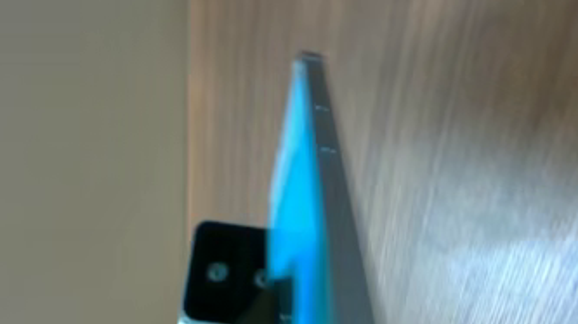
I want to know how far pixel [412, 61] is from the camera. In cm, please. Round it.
approx. 38 cm
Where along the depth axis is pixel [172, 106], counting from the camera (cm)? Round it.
approx. 56 cm
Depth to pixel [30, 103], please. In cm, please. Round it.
approx. 45 cm
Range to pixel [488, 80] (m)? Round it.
approx. 0.34 m
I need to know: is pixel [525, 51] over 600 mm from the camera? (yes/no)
no
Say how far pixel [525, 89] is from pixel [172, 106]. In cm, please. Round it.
approx. 34 cm
